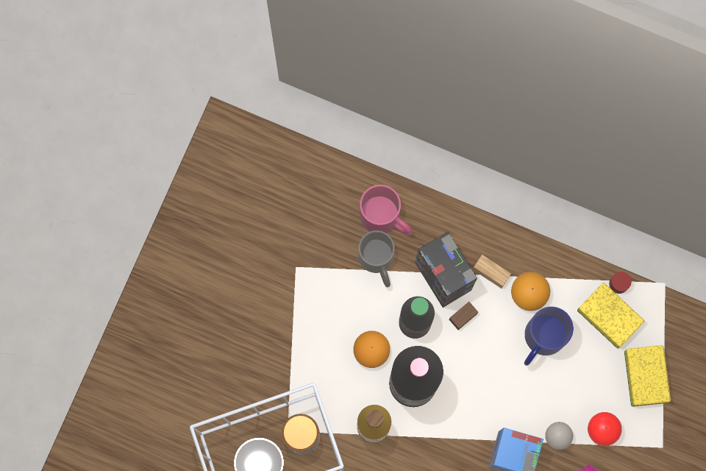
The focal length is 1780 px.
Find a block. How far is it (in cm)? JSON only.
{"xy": [491, 271], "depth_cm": 326.6}
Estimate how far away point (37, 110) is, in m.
4.204
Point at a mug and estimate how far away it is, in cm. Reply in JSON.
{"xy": [376, 253], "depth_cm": 330.1}
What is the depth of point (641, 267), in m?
4.142
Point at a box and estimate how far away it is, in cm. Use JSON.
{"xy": [445, 269], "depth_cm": 313.8}
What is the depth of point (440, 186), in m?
4.174
